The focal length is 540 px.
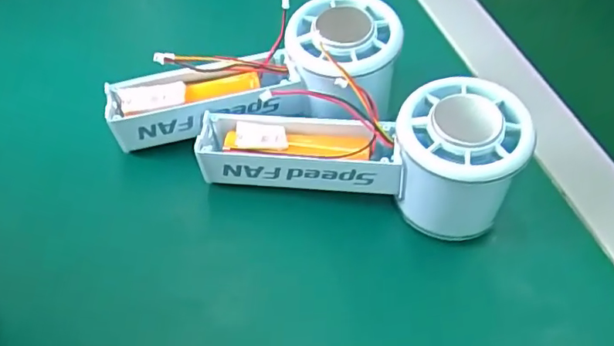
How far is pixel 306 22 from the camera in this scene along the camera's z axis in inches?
10.77

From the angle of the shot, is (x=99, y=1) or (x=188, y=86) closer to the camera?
(x=188, y=86)

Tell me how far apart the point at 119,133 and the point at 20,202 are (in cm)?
7.9

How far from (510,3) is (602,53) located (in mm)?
175

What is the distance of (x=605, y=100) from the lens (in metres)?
0.752

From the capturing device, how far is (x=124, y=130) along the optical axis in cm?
27.3

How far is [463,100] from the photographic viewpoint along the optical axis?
0.786ft

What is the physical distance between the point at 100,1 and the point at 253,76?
171 millimetres

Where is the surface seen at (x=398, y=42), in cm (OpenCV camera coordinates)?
(4.4, -6.3, 26.1)

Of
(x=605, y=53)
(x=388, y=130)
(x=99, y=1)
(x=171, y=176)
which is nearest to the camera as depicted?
(x=388, y=130)

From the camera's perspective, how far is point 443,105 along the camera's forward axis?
24.1cm

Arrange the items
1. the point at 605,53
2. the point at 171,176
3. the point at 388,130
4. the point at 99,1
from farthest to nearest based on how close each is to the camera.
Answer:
the point at 605,53 > the point at 99,1 > the point at 171,176 > the point at 388,130

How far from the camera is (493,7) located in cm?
60.5

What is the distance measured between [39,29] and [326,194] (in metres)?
0.237

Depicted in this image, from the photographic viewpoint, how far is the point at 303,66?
26.4 centimetres

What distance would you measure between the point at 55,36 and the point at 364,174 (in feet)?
0.802

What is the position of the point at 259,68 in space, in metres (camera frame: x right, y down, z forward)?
(-0.025, -0.054, 0.283)

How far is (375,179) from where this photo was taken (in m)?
0.257

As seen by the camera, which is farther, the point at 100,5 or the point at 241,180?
the point at 100,5

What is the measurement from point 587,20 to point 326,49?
1.754ft

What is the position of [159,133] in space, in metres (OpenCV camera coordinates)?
(-0.076, -0.020, 0.280)

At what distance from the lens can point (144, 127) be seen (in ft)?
0.899
